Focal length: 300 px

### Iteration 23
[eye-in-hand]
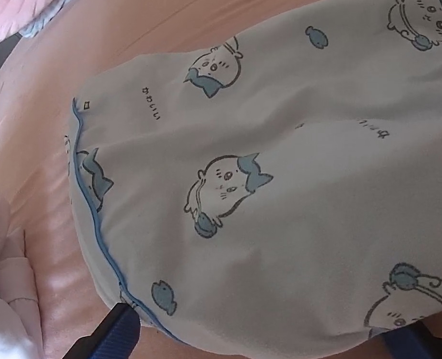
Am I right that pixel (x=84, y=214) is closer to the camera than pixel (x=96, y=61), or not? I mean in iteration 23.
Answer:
Yes

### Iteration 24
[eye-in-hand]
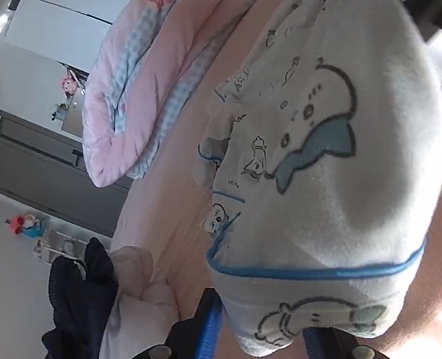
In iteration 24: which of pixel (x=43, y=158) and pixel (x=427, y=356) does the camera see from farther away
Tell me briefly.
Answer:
Probably pixel (x=43, y=158).
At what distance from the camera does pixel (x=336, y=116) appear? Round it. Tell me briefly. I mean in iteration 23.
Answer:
Maybe 9cm.
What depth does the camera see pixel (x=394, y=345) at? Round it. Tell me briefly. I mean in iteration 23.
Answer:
Approximately 6cm.
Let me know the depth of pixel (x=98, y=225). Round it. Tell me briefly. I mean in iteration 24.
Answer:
294cm, roughly.
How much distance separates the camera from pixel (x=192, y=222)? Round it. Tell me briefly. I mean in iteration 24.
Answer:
About 34cm.
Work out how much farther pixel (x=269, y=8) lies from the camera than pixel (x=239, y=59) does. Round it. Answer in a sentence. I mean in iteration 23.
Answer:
The gap is 2cm.
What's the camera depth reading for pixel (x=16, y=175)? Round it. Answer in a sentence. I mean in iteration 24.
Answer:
That's 254cm.
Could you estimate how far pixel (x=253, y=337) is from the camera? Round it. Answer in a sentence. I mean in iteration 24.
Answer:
The depth is 9cm.
